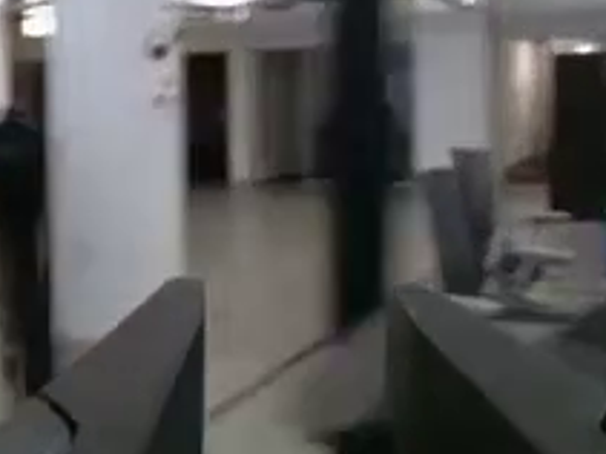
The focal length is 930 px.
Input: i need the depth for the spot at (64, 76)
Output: ~4.01 metres.
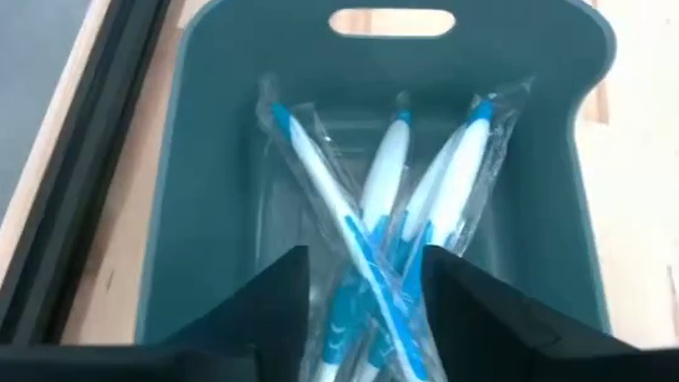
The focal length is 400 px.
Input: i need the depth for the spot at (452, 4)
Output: ~0.14 metres.
